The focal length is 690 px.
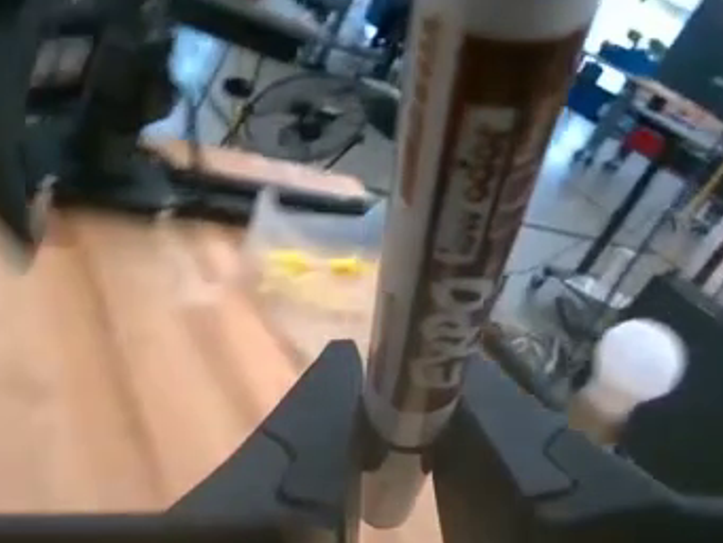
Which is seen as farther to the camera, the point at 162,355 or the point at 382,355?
the point at 162,355

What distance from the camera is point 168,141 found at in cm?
71.2

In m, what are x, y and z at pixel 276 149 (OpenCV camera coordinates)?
(-0.355, -0.508, 2.835)

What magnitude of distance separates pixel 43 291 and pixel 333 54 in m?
4.359

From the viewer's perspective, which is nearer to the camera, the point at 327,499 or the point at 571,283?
the point at 327,499

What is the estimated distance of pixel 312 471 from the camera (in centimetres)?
6.5

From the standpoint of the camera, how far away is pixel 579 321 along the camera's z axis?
124.04 inches

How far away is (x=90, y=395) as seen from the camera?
405 mm

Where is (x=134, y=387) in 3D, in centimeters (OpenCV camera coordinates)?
(-14.4, 7.3, 42.9)

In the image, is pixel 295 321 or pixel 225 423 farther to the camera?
pixel 295 321

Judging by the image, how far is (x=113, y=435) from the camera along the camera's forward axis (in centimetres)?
38.9

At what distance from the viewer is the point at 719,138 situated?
126.80 inches

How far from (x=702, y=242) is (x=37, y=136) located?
138.63 inches

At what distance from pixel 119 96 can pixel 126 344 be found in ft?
0.709

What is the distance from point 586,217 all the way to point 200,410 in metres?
3.947

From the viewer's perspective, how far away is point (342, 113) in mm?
3047

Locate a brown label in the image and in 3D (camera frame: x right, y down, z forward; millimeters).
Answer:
(484, 124), at (9, -11, 50)

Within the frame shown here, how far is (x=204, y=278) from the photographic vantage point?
0.568 m
